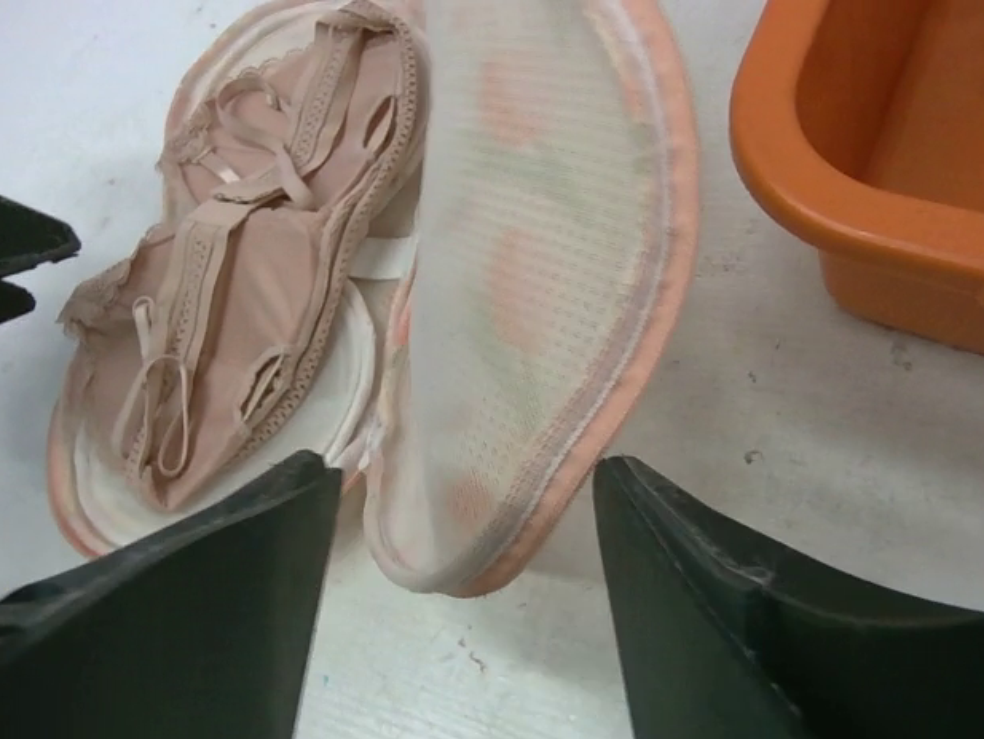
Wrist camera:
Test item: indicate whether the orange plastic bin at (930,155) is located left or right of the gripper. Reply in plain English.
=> That's right.
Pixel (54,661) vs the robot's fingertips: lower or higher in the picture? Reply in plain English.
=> In the picture, pixel (54,661) appears lower than the robot's fingertips.
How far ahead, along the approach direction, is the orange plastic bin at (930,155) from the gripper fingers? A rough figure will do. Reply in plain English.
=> About 15 cm, forward only.
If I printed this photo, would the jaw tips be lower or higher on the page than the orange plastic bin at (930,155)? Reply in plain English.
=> The jaw tips are lower in the photo.
